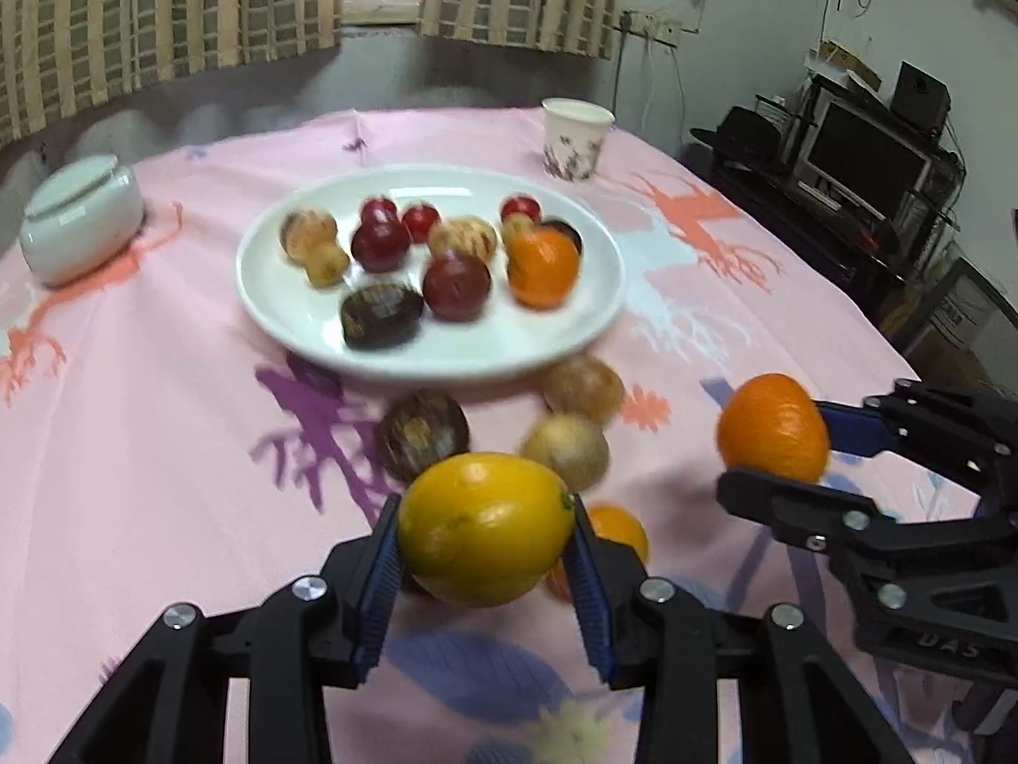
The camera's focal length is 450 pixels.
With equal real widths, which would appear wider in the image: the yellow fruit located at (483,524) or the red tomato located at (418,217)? The yellow fruit.
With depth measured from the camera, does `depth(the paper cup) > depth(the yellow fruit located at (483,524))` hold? Yes.
